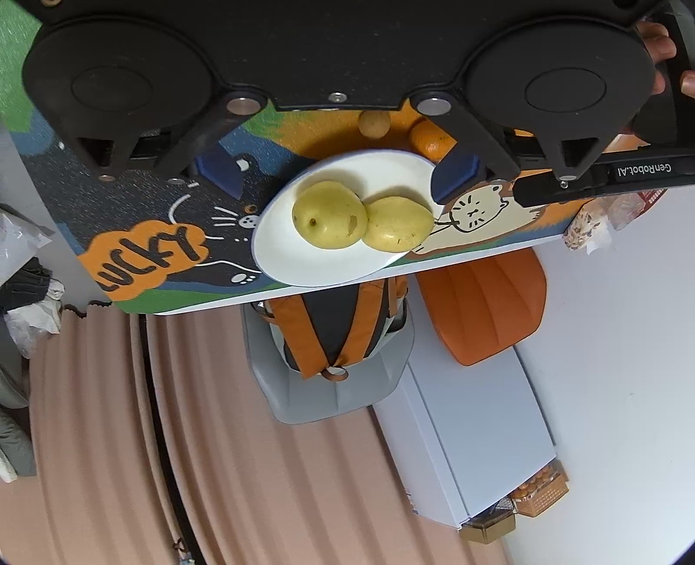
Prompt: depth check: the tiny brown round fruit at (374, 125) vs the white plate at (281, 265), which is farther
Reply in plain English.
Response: Between the tiny brown round fruit at (374, 125) and the white plate at (281, 265), the object deeper in the scene is the white plate.

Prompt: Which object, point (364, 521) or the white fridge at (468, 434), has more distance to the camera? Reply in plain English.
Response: Of point (364, 521) and the white fridge at (468, 434), the one farther from the camera is point (364, 521).

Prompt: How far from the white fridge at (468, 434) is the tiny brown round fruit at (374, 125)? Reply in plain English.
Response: The real-world distance between the tiny brown round fruit at (374, 125) and the white fridge at (468, 434) is approximately 109.8 centimeters.

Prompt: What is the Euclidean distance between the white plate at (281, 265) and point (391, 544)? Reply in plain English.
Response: The white plate at (281, 265) and point (391, 544) sit about 147.8 centimeters from each other.

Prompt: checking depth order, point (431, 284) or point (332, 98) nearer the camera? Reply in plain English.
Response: Between point (431, 284) and point (332, 98), the one closer to the camera is point (332, 98).

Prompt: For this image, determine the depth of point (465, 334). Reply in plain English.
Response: The distance between the camera and point (465, 334) comes out to 106.6 centimeters.

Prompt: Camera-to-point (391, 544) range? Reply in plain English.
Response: The estimated depth of point (391, 544) from the camera is 110.1 centimeters.

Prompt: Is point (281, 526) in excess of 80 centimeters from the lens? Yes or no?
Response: yes

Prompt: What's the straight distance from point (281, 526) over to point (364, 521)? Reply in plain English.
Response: As the crow flies, point (281, 526) to point (364, 521) is 37.2 centimeters.

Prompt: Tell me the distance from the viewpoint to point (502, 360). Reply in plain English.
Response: In this image, the depth of point (502, 360) is roughly 114.3 centimeters.

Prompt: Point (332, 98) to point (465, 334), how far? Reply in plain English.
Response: Measured point to point, point (332, 98) and point (465, 334) are 113.0 centimeters apart.

